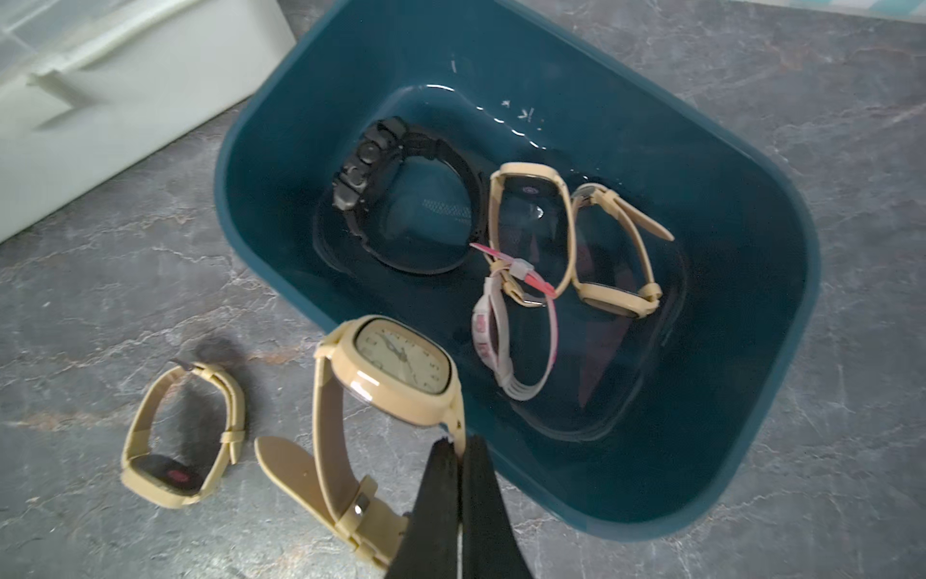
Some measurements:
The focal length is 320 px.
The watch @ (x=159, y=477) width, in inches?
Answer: 2.1
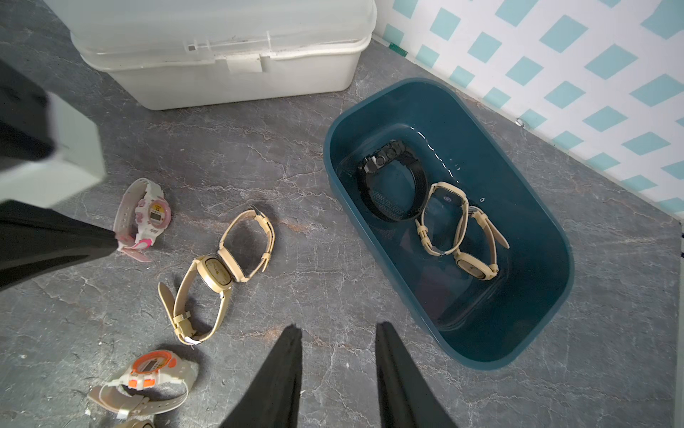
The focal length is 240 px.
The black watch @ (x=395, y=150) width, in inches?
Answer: 3.1
